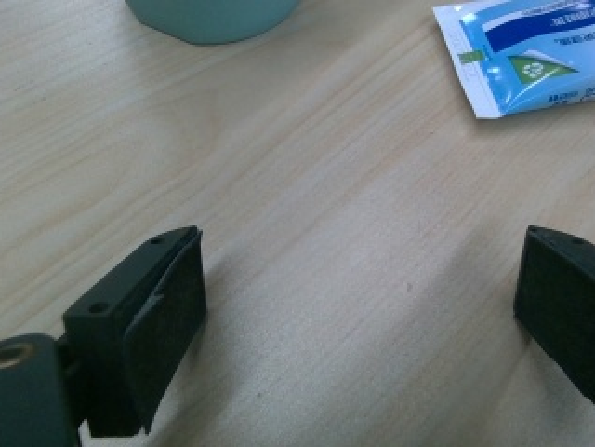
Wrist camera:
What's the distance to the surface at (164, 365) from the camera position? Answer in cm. 7.5
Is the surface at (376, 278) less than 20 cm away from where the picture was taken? Yep.
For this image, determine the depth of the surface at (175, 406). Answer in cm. 9.6
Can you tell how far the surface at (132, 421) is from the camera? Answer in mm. 67
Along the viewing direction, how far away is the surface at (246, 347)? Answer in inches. 4.0
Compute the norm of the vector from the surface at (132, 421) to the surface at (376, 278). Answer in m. 0.065
